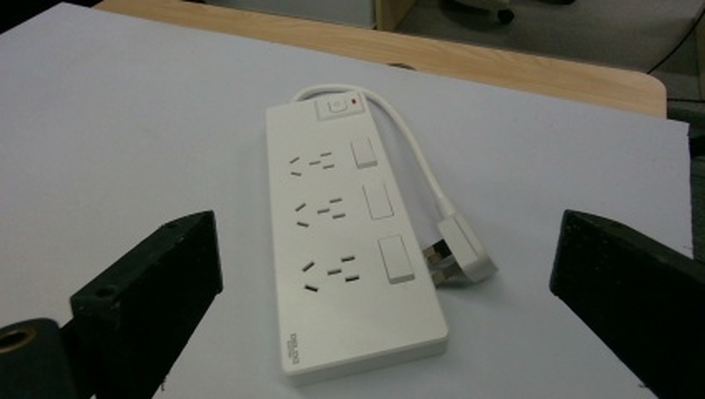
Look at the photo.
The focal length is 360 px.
From the image, the width of the white power strip is estimated at 82 mm.
